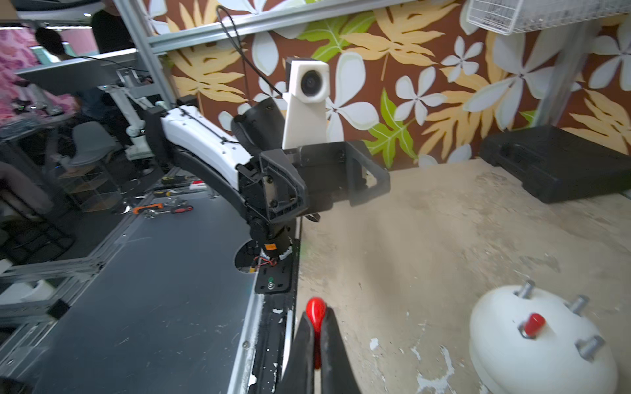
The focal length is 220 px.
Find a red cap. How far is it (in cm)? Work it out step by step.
Pixel: (535, 323)
Opposite edges: (526, 335), (541, 315)
Size in pixels = sqrt((541 - 526)^2 + (335 - 315)^2) = 25 px
Physical size ≈ 2.4 cm
Distance = focal length * physical size / size in pixels = 220 * 2.4 / 25 = 21.1 cm
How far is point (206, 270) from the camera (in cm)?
50.4
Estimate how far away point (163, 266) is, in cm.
53.4
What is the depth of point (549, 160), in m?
0.498
